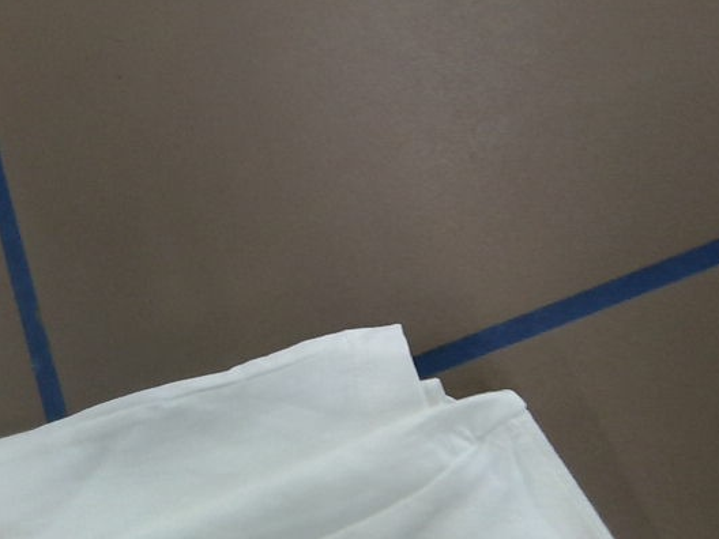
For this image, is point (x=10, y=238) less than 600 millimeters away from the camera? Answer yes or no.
Yes.
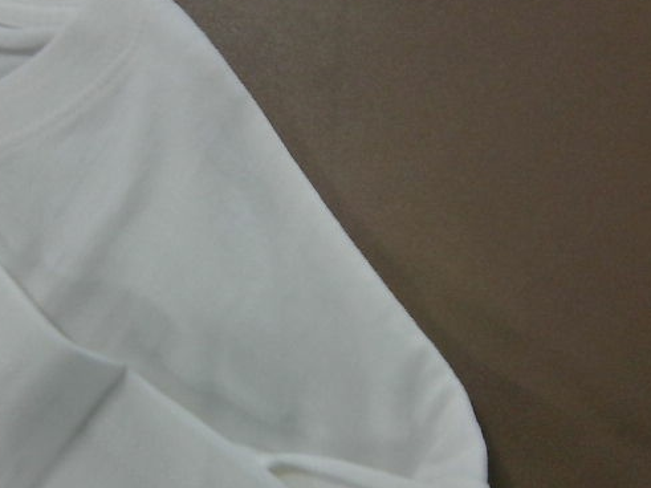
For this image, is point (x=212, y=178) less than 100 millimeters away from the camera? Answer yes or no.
No.
